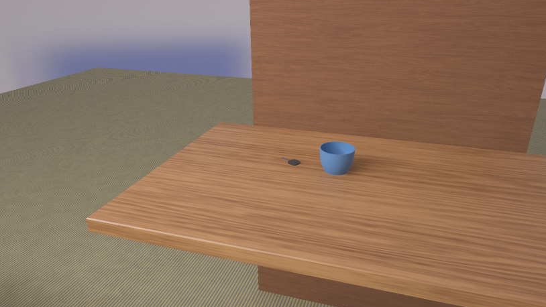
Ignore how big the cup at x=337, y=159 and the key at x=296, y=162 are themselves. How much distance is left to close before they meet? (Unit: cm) 5.4 cm.
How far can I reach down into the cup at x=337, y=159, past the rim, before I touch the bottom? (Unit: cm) 5.0 cm.
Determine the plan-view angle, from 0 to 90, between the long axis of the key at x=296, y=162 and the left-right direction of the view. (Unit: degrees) 44 degrees.
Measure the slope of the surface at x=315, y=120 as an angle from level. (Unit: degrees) 90 degrees.
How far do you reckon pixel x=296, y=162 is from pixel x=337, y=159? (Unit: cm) 11.4 cm.
